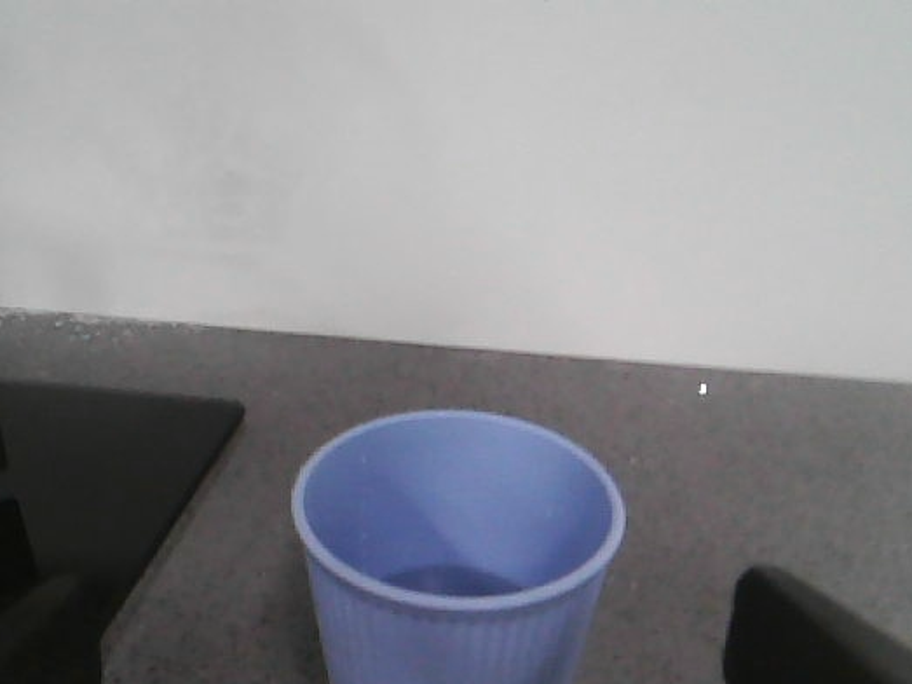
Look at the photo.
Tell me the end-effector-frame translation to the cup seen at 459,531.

12 mm to the right, then 59 mm down, then 133 mm forward

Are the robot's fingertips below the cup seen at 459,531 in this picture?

yes

